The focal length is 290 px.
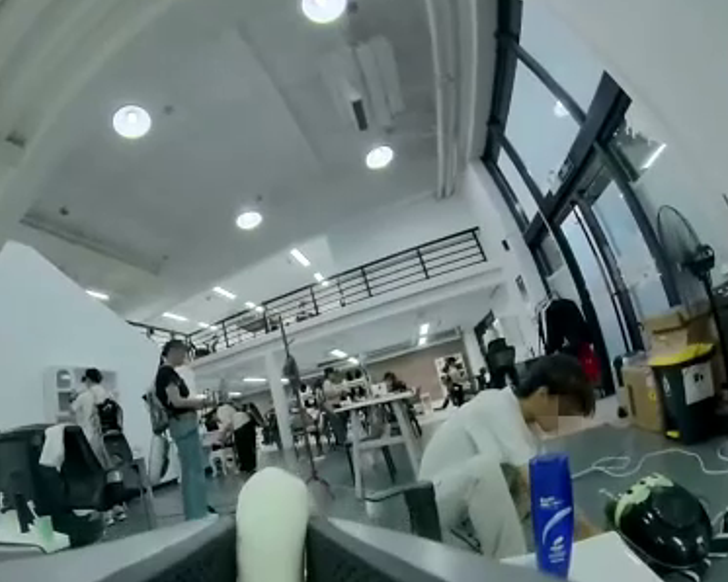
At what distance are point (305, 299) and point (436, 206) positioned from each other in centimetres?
369.1

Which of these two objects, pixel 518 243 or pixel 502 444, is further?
pixel 518 243

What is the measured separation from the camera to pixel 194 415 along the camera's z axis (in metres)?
1.87

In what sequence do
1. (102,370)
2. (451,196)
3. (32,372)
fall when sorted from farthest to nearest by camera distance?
(451,196) > (102,370) > (32,372)

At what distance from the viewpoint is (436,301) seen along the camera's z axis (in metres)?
6.26

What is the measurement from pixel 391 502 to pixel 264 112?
561.8cm

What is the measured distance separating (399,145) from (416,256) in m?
2.26

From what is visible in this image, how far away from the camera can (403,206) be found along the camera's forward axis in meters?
7.32

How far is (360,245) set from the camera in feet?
23.52

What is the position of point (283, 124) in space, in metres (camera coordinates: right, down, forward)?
(-1.218, -2.967, 4.923)

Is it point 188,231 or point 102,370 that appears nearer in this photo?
point 102,370

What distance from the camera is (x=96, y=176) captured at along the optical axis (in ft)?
13.08

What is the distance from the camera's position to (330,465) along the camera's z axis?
10.808 ft

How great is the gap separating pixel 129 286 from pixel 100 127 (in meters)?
4.85

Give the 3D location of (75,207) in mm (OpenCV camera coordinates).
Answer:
(-5496, -2104, 4167)

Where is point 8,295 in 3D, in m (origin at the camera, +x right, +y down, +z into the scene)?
(-3.813, -0.253, 1.791)

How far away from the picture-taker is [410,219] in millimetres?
7046

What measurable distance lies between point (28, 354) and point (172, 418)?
2.19 m

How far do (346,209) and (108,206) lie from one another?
5260 millimetres

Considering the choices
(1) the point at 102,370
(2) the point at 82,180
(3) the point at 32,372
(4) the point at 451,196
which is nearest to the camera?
(3) the point at 32,372

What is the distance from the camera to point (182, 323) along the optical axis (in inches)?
303.75

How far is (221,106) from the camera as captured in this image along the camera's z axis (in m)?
4.21

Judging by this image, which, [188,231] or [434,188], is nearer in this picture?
[188,231]
